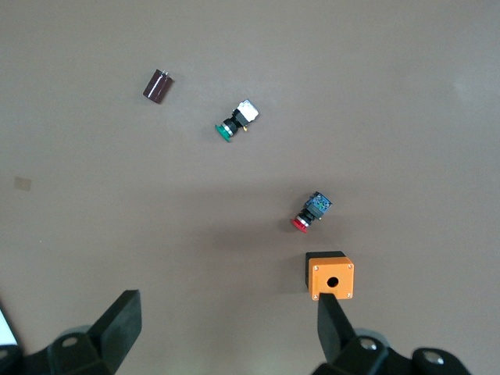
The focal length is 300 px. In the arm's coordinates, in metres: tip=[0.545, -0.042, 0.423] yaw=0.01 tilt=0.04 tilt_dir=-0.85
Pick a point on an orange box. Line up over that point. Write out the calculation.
Orange box: pixel (329, 269)
Going straight down, the gripper lands at: (237, 186)
Offset right in the picture ≈ 0.166 m
Offset up in the picture ≈ -0.150 m
Picture right, in the arm's axes = (cos(yaw), sin(yaw)) = (cos(0.01), sin(0.01)) = (1.000, 0.010)
Picture up, in the arm's axes = (-sin(yaw), cos(yaw)) = (-0.010, 1.000)
Move = offset right · picture right + offset up · picture up = 0.166 · (1.000, 0.010) + (-0.150) · (-0.010, 1.000) = (0.168, -0.148) m
Goal = tip + move = (0.545, -0.042) + (0.168, -0.148) = (0.713, -0.190) m
Distance to move = √(0.168² + (-0.148)²) = 0.224 m
Already lined up (within 0.02 m)? 0.224 ≥ 0.02, so no
